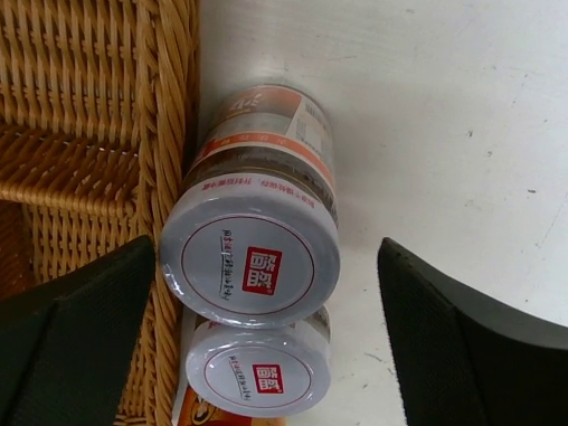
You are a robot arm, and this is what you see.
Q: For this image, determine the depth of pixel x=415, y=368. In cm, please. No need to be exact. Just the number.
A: 11
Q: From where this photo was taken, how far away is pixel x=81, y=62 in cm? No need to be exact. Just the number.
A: 20
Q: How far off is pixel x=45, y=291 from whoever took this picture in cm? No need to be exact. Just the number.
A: 10
